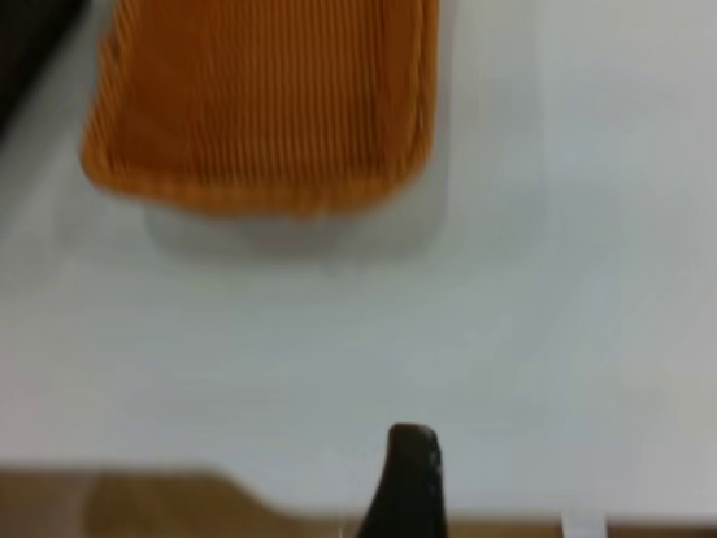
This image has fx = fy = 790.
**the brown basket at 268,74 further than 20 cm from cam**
yep

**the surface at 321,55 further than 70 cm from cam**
nope

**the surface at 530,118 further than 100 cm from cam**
nope

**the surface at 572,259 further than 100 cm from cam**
nope

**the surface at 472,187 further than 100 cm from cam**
nope

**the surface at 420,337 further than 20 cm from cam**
yep

